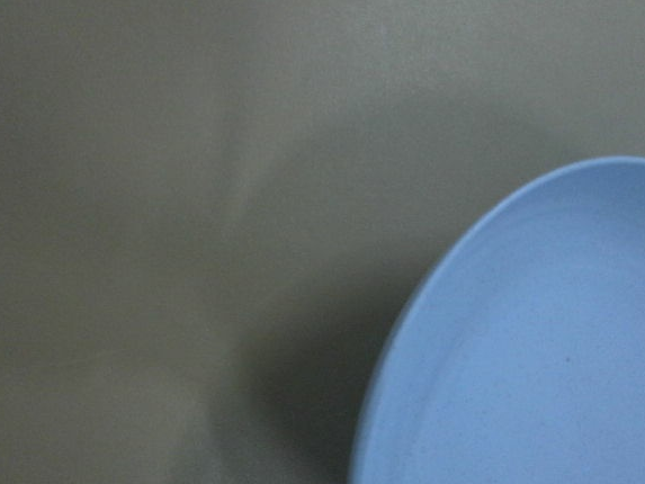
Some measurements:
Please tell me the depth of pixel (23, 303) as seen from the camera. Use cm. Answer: 18.2 centimeters
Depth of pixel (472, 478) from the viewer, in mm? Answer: 181 millimeters
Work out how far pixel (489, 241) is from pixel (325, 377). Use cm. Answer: 8.6 centimeters
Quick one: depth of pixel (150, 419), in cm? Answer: 19.5 centimeters
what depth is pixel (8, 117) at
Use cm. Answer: 18.2 centimeters
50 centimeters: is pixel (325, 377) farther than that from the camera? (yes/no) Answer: no
